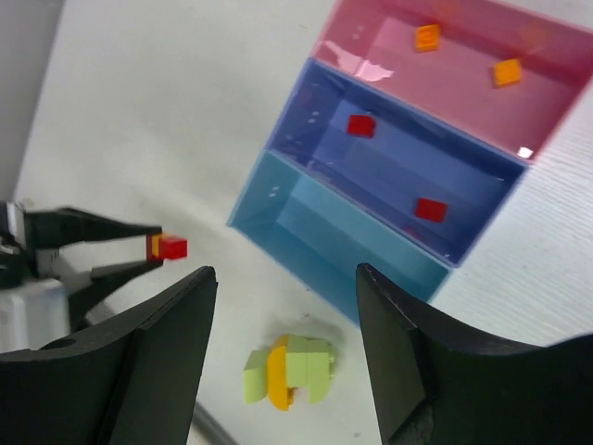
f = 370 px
* **depth at the dark blue bin at (398, 158):** 310 millimeters
* **the pink bin at (389, 56) camera depth:** 310 millimeters
* **direct distance the dark blue bin at (398, 158)–the pink bin at (389, 56):** 87 millimeters
* **camera range to the point at (93, 186):** 513 millimeters
